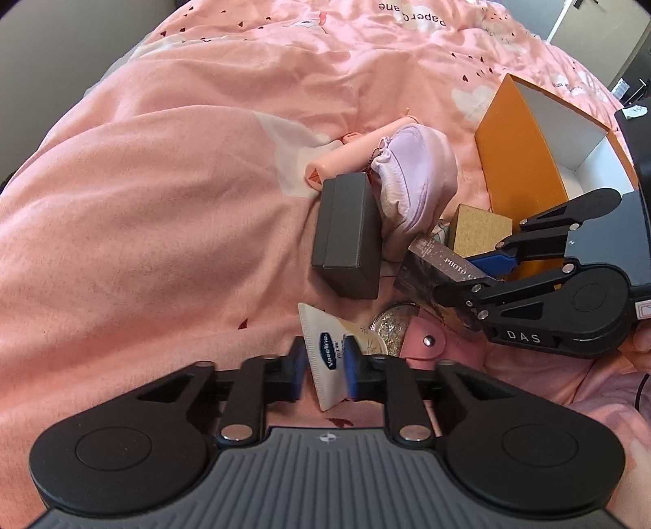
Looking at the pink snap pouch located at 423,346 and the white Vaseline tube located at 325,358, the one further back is the pink snap pouch.
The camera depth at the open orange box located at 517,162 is 26 centimeters.
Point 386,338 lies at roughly 26 centimeters from the camera.
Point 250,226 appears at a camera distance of 17 centimeters.
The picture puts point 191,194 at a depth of 15 centimeters.
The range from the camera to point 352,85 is 28 centimeters.
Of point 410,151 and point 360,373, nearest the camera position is point 360,373.
